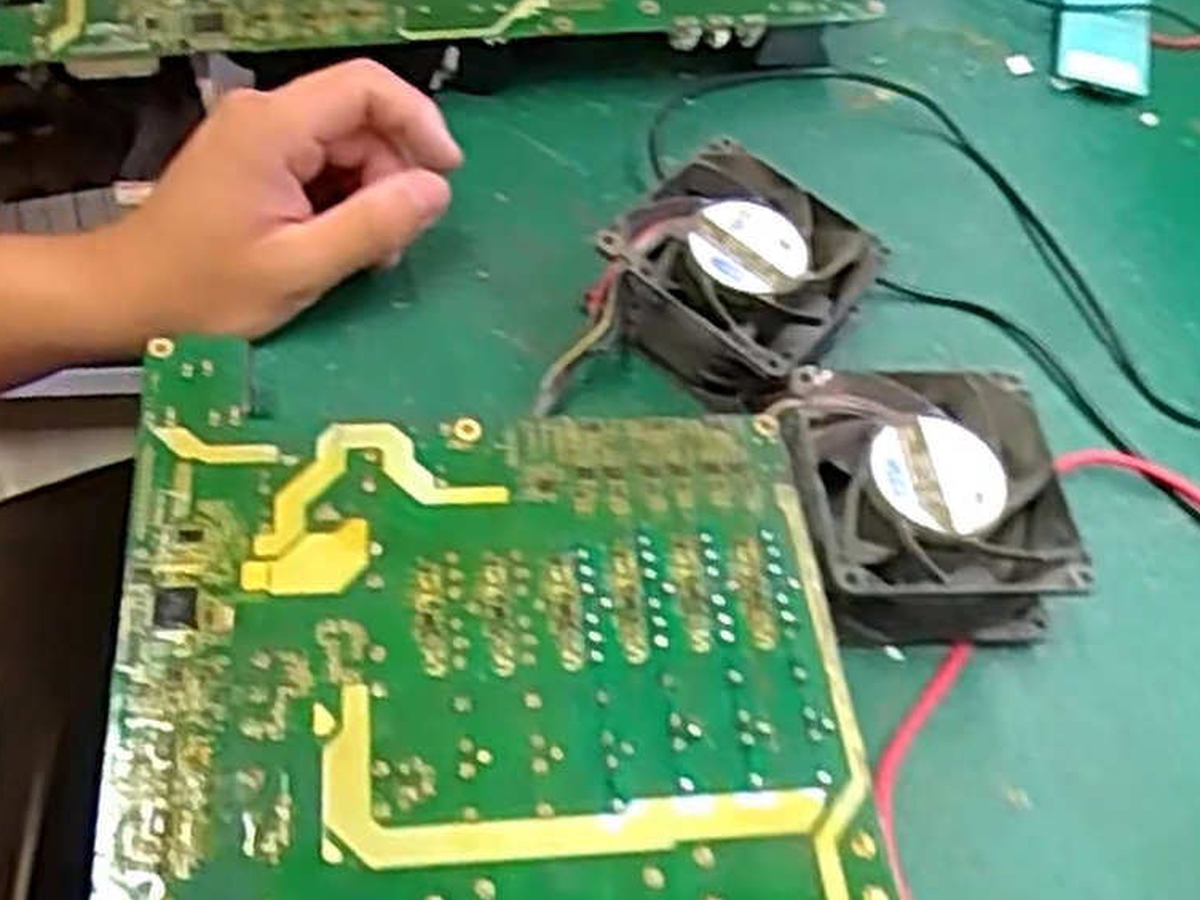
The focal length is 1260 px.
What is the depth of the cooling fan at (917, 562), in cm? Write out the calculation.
Endpoints: (775, 407), (1087, 589)
Physical span: about 11.7 cm
Span in pixels = sqrt((1087 - 775)^2 + (589 - 407)^2) = 361 px
Depth = focal length * physical span / span in pixels = 1260 * 11.7 / 361 = 40.8 cm
